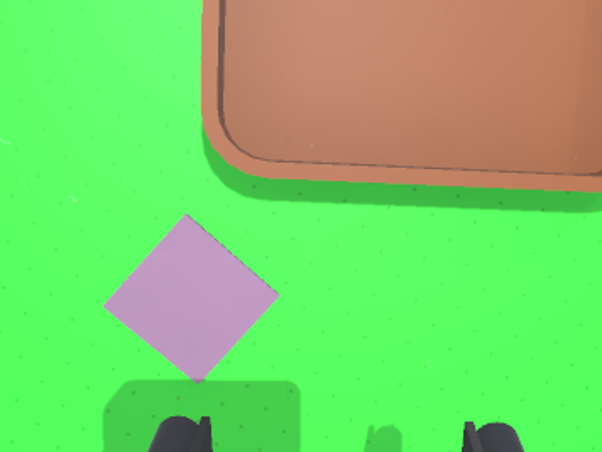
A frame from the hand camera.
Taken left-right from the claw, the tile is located 6.5 centimeters left.
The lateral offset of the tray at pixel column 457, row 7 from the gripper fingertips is 5.0 centimeters right.
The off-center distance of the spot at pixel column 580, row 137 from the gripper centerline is 10.8 centimeters right.
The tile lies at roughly 28.4 centimeters from the camera.
